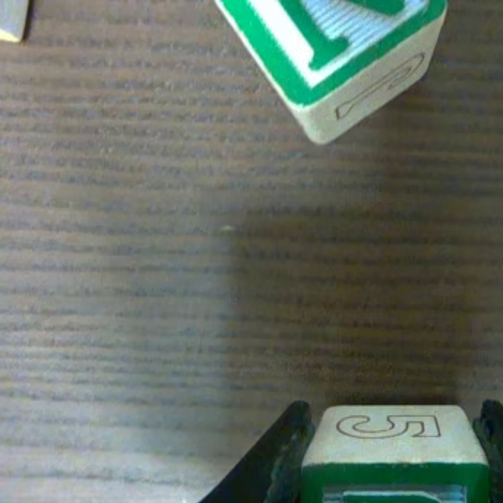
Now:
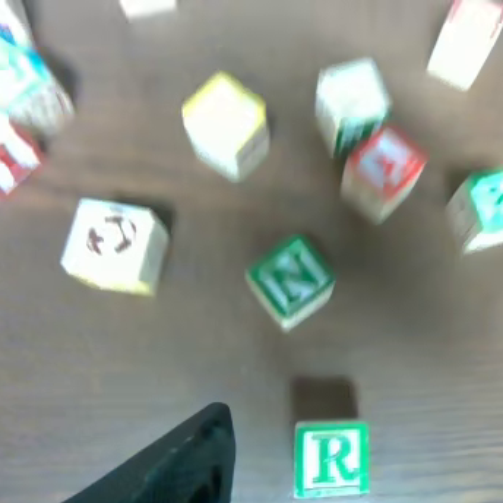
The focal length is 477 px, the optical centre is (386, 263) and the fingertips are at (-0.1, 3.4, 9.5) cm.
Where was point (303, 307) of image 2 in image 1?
[358, 73]
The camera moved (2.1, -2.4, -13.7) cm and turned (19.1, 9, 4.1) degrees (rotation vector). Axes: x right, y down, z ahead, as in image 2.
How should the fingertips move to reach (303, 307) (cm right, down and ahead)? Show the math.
Same point in image 1: (358, 73)
Lens distortion: small
Without the rotation = (358, 73) rotated by (-19.1, -9, -4.1) degrees = (278, 244)
Disparity in y = 244 − 307 = -63 px
Pixels from centre = 244 − 263 = -19 px
Depth = (focal length × move down − pixels from centre × move ahead) / disparity = (477 × (-2.4) − (-19) × (-13.7)) / (-63) = (-1144.8 − 260.3) / (-63) = -1405.1 / (-63) = 22.3 cm
Right of the camera = (x − centre x) × depth / focal length = (303 − 386) × 22.3 / 477 = -3.9 cm
Down from the camera = (y − centre y) × depth / focal length = (307 − 263) × 22.3 / 477 = 2.1 cm
From the fingertips = (right, down, depth) − fingertips = (-3.9, 2.1, 22.3) − (-0.1, 3.4, 9.5) = (-3.8, -1.3, 12.8) cm
Between the fingers? no
